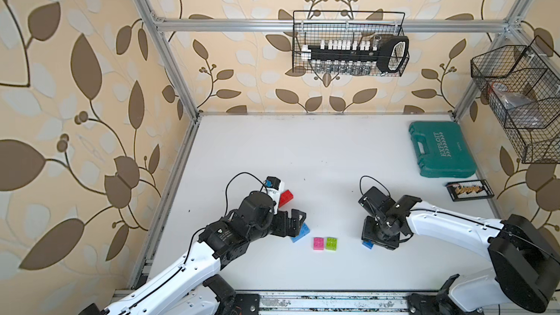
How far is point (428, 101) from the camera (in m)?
1.200
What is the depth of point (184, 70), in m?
1.098
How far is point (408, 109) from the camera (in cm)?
124.4
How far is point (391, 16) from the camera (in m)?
0.919
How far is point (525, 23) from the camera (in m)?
0.887
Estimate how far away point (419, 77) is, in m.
1.113
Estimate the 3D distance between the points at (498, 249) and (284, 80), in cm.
89.9
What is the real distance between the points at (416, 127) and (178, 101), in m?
0.987
